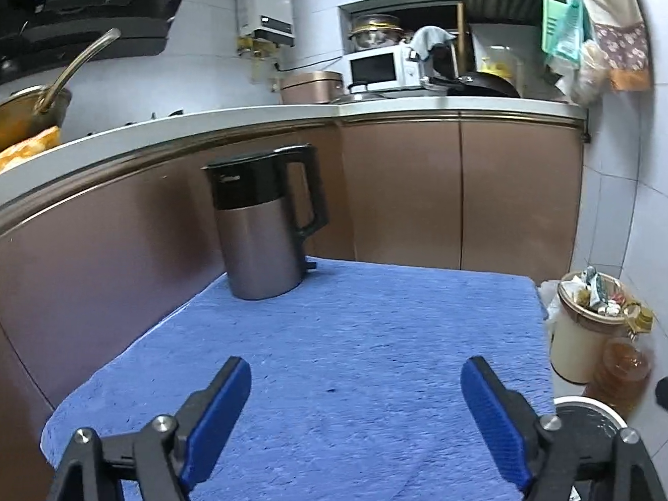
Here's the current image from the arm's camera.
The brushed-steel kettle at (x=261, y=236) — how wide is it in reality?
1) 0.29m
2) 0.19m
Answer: 2)
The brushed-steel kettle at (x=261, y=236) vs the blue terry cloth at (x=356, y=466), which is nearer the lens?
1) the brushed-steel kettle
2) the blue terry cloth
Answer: 2)
